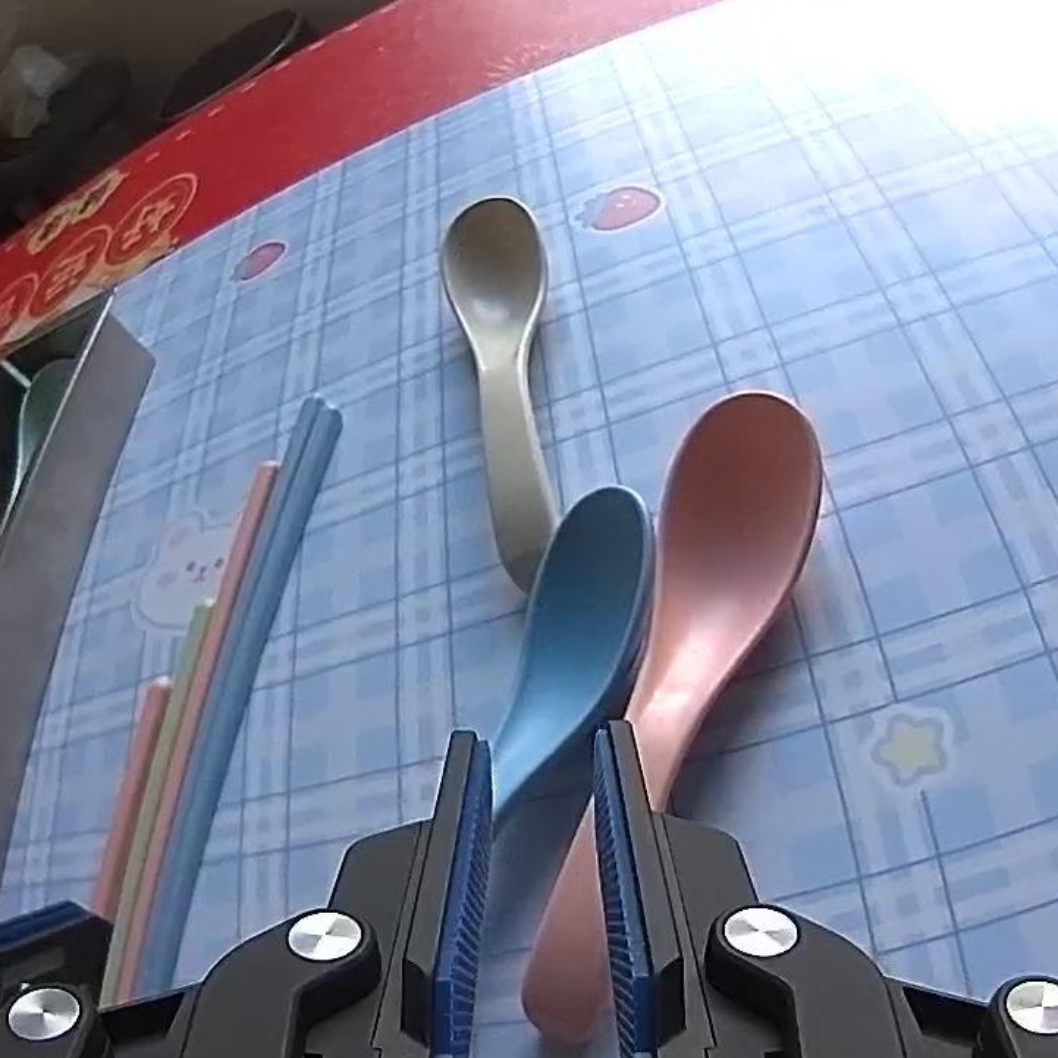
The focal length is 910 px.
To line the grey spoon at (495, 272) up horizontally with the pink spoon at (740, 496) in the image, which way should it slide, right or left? right
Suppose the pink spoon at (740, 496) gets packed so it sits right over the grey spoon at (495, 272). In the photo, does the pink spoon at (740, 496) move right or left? left
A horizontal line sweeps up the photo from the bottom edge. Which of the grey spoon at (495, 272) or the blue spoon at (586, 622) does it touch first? the blue spoon
